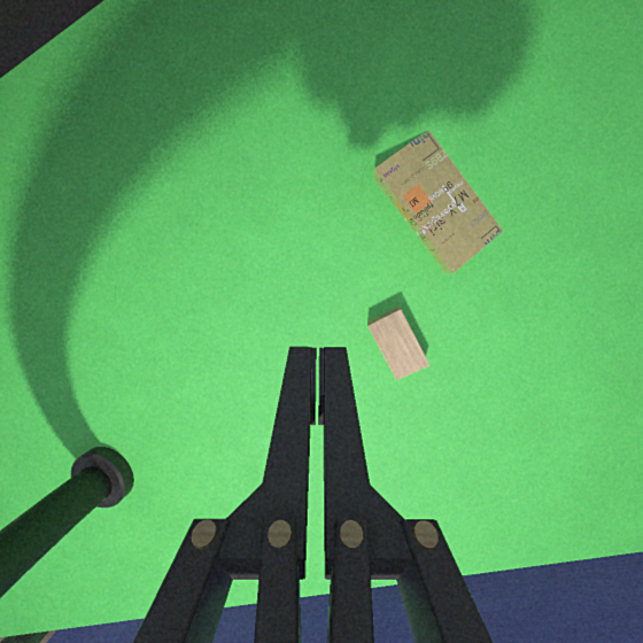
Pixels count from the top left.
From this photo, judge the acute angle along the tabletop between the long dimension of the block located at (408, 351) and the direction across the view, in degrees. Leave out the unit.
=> 61
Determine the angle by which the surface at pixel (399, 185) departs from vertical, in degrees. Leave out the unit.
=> 68
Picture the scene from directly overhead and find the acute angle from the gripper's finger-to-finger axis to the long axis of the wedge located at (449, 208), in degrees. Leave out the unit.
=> 50
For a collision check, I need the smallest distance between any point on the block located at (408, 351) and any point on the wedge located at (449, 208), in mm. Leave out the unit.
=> 60
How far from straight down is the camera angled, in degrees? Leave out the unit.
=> 14
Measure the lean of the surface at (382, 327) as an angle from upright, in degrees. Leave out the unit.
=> 90
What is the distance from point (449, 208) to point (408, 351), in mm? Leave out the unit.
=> 149
